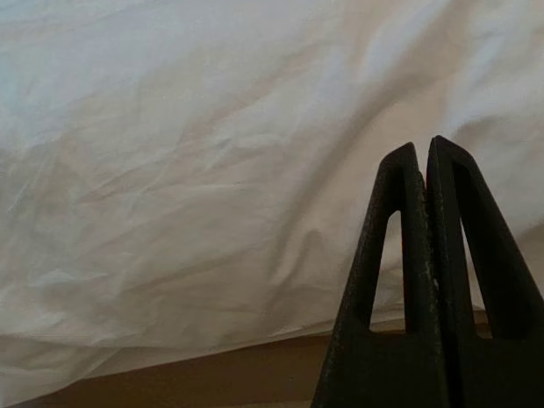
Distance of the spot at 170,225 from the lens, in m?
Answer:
0.347 meters
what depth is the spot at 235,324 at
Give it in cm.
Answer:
37.4 centimeters
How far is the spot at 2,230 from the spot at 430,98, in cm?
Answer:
27.5 centimeters
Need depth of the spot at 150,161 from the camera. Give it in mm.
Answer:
342 millimeters
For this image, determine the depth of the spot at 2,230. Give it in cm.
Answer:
38.7 centimeters
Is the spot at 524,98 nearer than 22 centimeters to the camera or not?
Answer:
no
